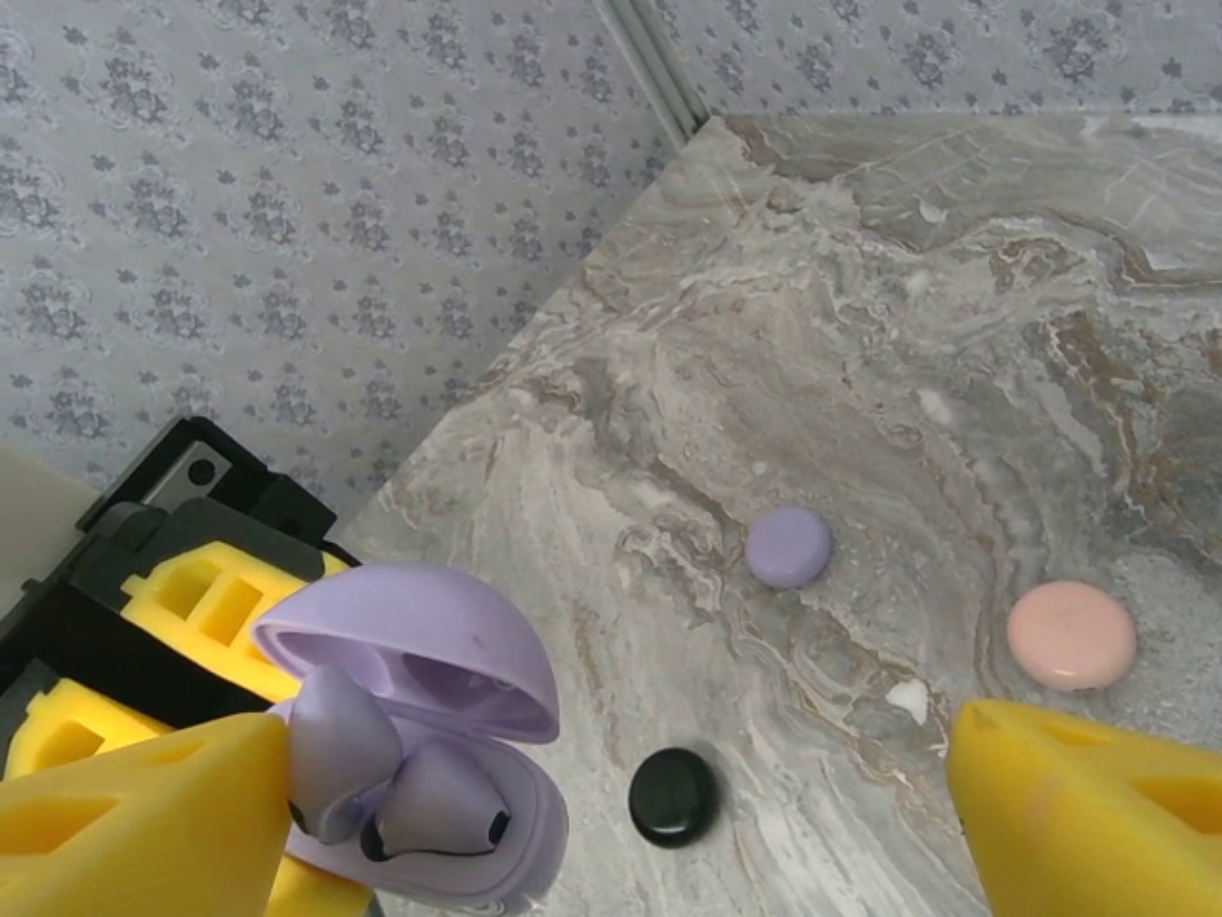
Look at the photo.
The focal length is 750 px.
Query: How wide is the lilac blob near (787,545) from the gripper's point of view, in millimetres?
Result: About 49 mm.
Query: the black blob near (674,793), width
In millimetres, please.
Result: About 47 mm.
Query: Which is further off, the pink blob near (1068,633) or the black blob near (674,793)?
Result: The black blob.
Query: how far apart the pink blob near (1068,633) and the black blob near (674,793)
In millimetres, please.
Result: About 202 mm.
